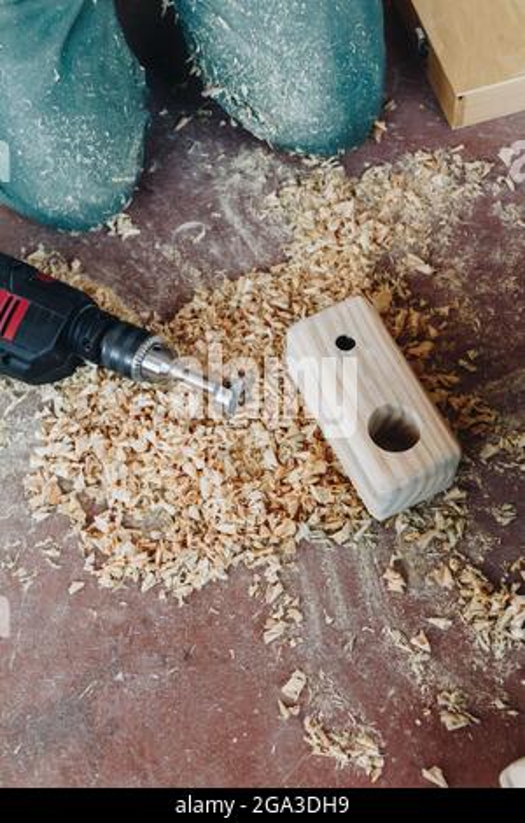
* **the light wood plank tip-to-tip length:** 163 mm
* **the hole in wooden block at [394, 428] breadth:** 42 mm
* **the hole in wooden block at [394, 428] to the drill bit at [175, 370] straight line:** 181 mm
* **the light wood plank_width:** 82 mm
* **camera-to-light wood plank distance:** 1121 mm
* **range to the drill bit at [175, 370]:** 1182 mm
